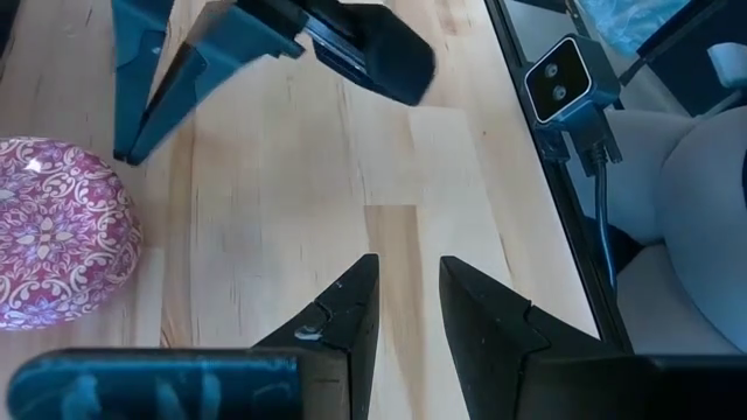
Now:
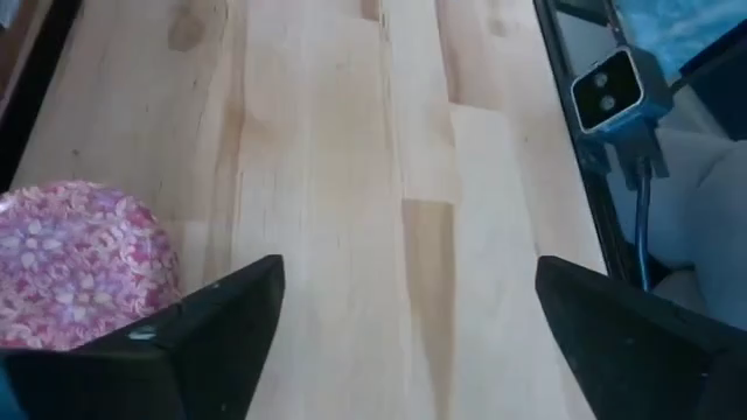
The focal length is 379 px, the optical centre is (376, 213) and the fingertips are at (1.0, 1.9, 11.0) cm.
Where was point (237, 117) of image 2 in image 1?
[188, 138]
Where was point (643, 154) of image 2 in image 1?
[597, 140]
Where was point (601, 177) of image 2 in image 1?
[561, 165]
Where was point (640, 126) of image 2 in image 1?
[591, 113]
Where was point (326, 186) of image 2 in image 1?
[285, 199]
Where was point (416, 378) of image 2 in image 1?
[390, 385]
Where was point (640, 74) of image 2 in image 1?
[586, 62]
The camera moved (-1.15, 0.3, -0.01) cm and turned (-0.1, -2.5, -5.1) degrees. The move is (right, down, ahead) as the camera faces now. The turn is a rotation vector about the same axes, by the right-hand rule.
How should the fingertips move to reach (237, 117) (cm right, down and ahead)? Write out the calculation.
Same point in image 1: (188, 138)
Lens distortion: small
With the camera's turn undone = (188, 138) rotated by (0.1, 2.5, 5.1) degrees = (215, 123)
Disparity in x = 215 - 237 = -22 px
Pixels from centre = 215 - 376 = -161 px
Depth = (focal length · move right - pixels from centre · move ahead) / disparity = (379 · (-1.15) - (-161) · (-0.01)) / (-22) = (-435.85 - 1.61) / (-22) = -437.46 / (-22) = 19.9 cm
Right of the camera = (x - centre x) · depth / focal length = (237 - 376) · 19.9 / 379 = -7.3 cm
Down from the camera = (y - centre y) · depth / focal length = (117 - 213) · 19.9 / 379 = -5.0 cm
Offset = (right, down, depth) - fingertips = (-7.3, -5.0, 19.9) - (1.0, 1.9, 11.0) = (-8.3, -6.9, 8.9) cm
Between the fingers? no
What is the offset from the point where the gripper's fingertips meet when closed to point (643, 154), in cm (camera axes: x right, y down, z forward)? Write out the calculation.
Same point in image 1: (597, 140)
Lens distortion: small, but there's too little parallax to triangulate reliably
Depth by eye ≈ 23.1 cm
Right of the camera ≈ 16.5 cm
Down from the camera ≈ -3.7 cm
Offset = (right, down, depth) - fingertips = (16.5, -3.7, 23.1) - (1.0, 1.9, 11.0) = (15.5, -5.6, 12.1) cm
Between the fingers? no
